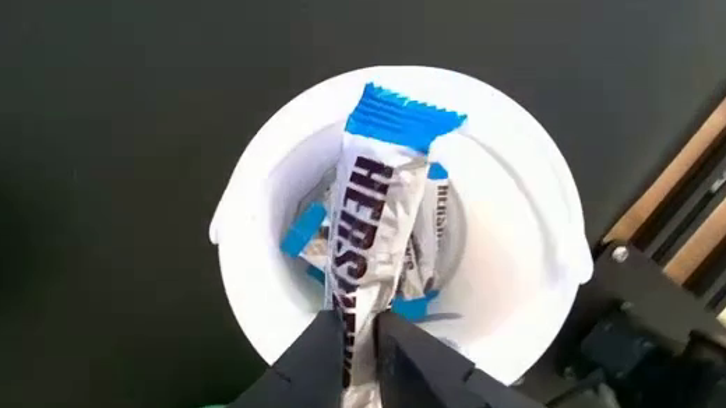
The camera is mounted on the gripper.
<question>After a quarter turn counterclockwise, is the wrapped candy bar at x=369, y=266 above or below the round white plastic cup at x=250, y=266?
(1) above
(2) below</question>
<answer>(1)</answer>
<question>For someone opposite the camera, to bring the round white plastic cup at x=250, y=266 closer to the wrapped candy bar at x=369, y=266, should I say move it to your left or right?
(1) right
(2) left</question>
<answer>(2)</answer>
<question>To bring the camera into contact with one of the round white plastic cup at x=250, y=266 or the wrapped candy bar at x=369, y=266, which needs less travel?
(1) the wrapped candy bar
(2) the round white plastic cup</question>
<answer>(1)</answer>
<question>To get the round white plastic cup at x=250, y=266 sharp after focusing on the wrapped candy bar at x=369, y=266, would the focus have to move closer in?
(1) no
(2) yes</question>
<answer>(1)</answer>
